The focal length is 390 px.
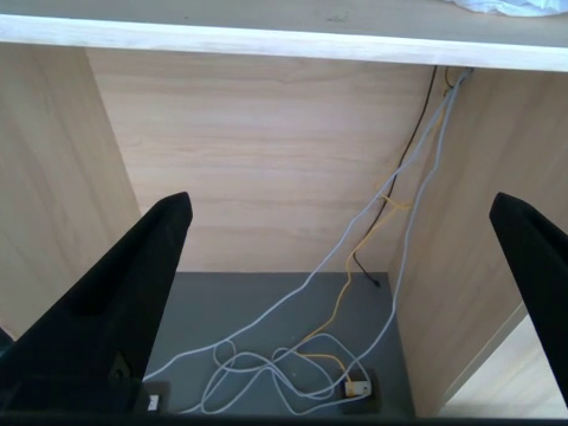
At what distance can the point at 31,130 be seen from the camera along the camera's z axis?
643mm

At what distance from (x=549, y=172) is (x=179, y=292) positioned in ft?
3.33

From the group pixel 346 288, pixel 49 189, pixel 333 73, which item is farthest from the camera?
pixel 346 288

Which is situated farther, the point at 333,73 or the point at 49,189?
the point at 333,73

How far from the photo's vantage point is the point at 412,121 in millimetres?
871

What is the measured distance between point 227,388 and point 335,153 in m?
0.66

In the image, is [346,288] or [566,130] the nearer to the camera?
[566,130]

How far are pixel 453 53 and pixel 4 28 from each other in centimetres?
30.9

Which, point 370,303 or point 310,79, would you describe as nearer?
point 310,79

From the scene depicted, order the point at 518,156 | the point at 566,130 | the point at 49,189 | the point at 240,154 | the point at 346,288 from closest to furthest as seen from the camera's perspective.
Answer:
the point at 566,130
the point at 518,156
the point at 49,189
the point at 240,154
the point at 346,288

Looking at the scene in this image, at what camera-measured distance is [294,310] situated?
1.16 meters

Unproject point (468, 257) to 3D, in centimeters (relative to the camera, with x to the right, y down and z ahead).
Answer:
(35.1, 8.5, 73.2)

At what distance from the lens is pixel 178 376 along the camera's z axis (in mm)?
1058

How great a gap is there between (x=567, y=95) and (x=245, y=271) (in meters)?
0.96

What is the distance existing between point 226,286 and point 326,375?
15.46 inches

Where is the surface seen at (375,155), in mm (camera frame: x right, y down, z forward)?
(220, -135, 940)

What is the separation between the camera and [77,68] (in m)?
0.77

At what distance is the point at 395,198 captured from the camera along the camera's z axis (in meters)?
1.02

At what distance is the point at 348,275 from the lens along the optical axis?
48.51 inches

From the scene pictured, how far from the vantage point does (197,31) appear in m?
0.28

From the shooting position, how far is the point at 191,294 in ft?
3.97

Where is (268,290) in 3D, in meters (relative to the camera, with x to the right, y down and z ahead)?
(-0.045, 0.236, 1.207)

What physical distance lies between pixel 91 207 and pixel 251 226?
417 mm
